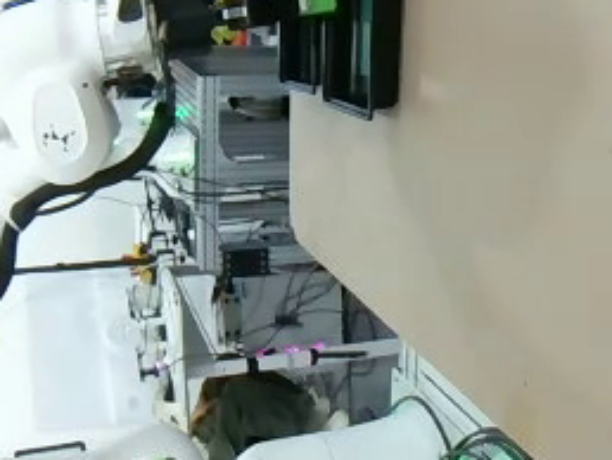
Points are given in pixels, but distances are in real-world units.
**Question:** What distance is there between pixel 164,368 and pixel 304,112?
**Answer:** 1.82 m

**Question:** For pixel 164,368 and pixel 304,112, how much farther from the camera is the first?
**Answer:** 1.66 m

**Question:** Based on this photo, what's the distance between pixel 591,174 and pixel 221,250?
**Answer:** 2.39 m

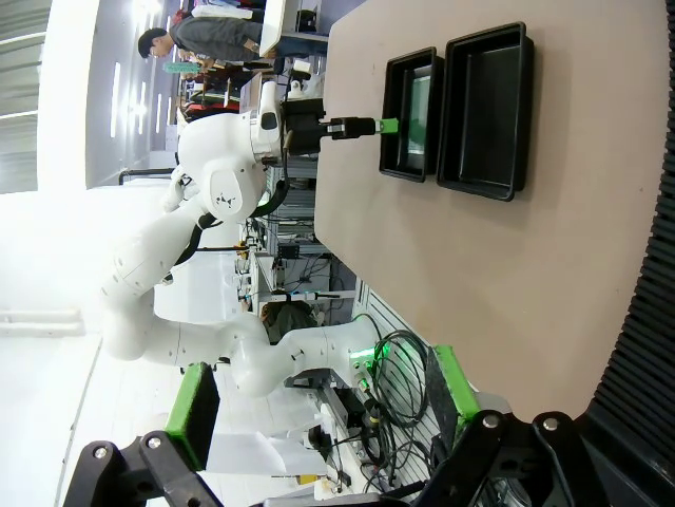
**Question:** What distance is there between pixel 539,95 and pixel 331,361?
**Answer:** 0.82 m

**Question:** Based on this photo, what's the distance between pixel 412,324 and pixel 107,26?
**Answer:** 4.85 m

